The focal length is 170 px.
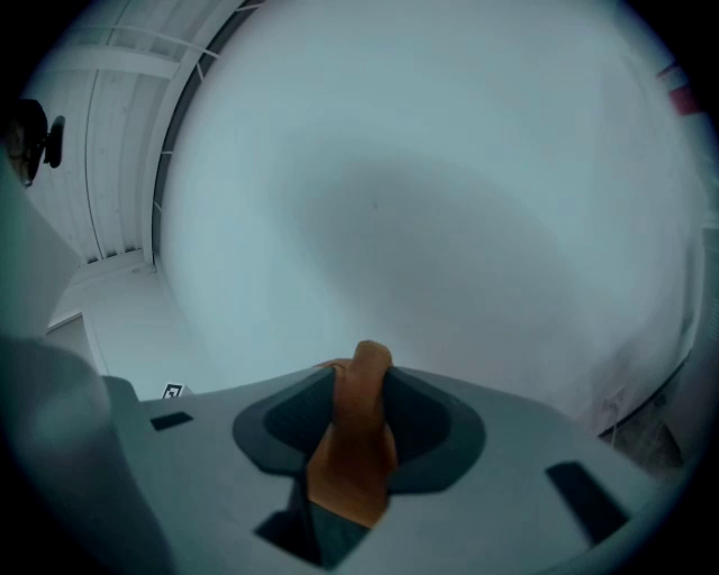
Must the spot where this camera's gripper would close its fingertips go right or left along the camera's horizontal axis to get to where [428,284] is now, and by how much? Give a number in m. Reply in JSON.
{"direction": "right", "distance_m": 0.135}

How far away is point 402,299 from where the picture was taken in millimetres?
332

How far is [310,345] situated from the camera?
0.48m

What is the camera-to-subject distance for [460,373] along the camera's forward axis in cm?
32.1

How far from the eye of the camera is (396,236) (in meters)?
0.30

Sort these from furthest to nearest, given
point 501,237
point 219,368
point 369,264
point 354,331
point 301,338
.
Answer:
point 219,368
point 301,338
point 354,331
point 369,264
point 501,237

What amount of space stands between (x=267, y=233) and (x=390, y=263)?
1.150 ft

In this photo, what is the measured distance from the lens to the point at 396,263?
1.046ft

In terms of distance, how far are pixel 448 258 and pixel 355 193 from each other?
0.22 meters

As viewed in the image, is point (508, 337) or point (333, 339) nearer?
point (508, 337)

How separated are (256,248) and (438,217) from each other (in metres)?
0.49

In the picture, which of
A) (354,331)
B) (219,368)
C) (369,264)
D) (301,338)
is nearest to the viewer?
(369,264)

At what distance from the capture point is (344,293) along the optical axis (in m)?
0.38

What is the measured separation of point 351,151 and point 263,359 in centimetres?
78.5

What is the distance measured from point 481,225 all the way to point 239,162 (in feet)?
2.27

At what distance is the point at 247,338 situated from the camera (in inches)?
25.03

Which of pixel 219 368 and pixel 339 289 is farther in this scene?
pixel 219 368

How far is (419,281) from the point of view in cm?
31.0

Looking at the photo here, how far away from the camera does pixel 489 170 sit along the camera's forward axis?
0.683 feet

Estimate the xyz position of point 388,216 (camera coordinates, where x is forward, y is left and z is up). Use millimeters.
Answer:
(300, -52, 129)

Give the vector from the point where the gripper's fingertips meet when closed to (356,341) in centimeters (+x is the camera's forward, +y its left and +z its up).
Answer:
(30.2, 0.2, -8.8)

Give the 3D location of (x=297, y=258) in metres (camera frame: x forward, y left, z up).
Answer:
(0.412, 0.159, 0.067)

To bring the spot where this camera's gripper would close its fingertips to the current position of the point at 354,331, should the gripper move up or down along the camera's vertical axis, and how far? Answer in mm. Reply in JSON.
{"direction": "down", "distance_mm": 60}

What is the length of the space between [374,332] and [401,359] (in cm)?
9.1

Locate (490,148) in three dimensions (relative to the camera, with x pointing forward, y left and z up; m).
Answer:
(0.195, -0.217, 0.228)

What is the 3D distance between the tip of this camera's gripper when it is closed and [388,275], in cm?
24.4

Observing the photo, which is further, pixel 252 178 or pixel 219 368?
pixel 219 368
